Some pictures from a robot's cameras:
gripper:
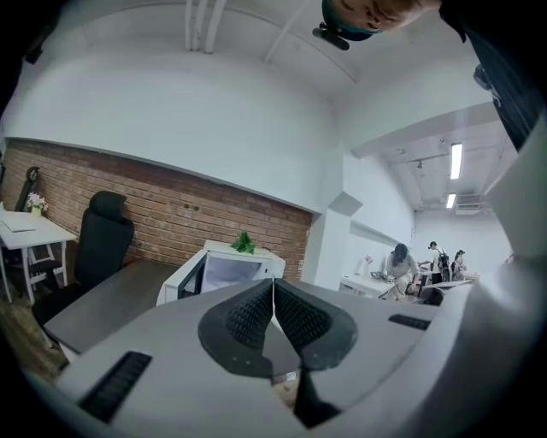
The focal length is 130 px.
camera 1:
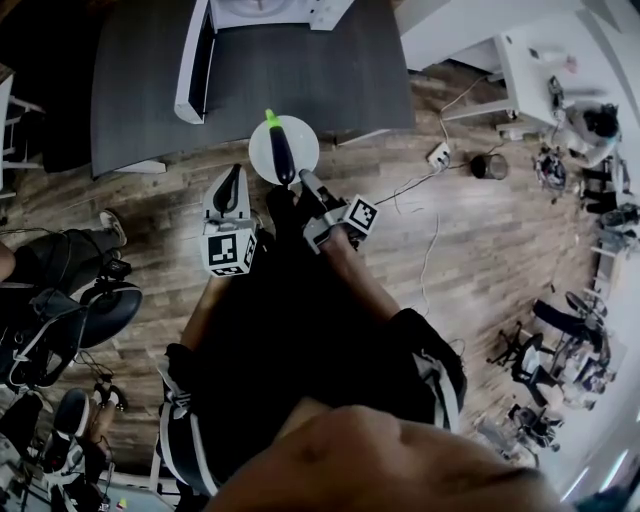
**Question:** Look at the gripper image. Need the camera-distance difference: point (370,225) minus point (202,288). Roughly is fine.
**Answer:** 1158 mm

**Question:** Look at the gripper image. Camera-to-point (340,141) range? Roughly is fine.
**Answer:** 1302 mm

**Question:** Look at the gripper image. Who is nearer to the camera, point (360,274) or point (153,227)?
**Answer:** Point (153,227)

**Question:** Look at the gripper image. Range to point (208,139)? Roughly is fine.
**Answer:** 762 mm

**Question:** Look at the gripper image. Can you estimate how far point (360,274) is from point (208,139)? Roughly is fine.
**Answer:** 2503 mm

